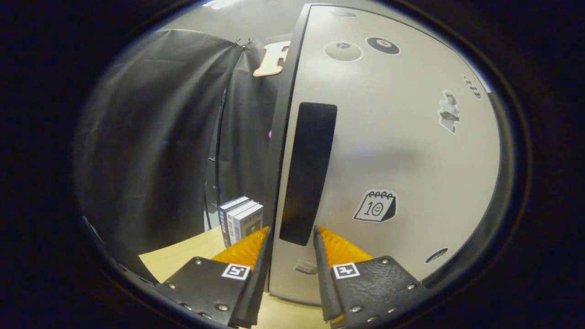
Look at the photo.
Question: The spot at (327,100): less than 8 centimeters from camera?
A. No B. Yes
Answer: A.

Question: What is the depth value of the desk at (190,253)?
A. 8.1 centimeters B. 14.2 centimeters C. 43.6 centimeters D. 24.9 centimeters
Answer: C.

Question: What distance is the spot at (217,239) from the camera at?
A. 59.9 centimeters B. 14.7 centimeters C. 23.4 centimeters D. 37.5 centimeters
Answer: A.

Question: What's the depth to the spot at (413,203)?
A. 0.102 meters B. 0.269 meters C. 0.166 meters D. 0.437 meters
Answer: A.

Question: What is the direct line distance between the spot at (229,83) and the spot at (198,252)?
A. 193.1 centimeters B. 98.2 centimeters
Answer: B.

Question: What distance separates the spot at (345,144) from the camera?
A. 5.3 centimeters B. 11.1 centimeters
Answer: B.

